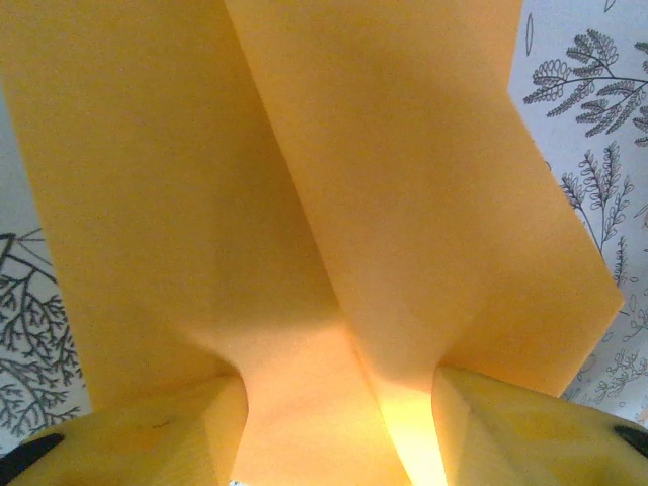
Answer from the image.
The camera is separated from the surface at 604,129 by 115 mm.
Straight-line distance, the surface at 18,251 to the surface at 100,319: 18 mm.
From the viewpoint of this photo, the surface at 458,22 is 82 mm away.
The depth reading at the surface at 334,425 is 107 mm.
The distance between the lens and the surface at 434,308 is 102 mm.
